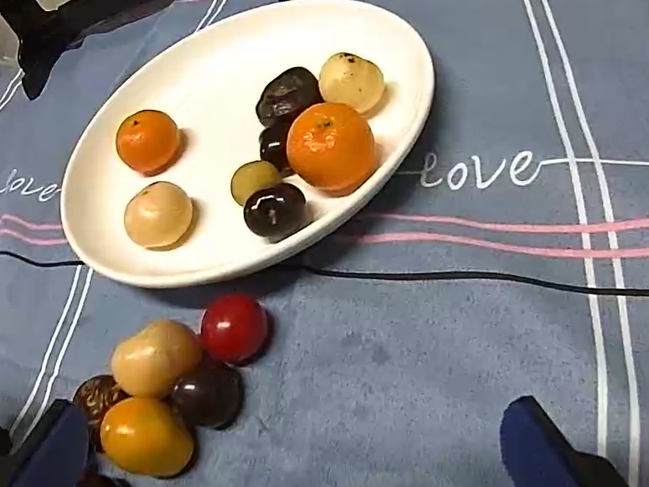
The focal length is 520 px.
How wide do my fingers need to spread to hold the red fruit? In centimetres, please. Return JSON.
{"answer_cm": 3.2}

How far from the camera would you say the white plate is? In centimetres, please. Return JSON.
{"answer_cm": 38.5}

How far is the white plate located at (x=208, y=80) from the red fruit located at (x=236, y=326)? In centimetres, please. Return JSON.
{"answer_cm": 23.2}

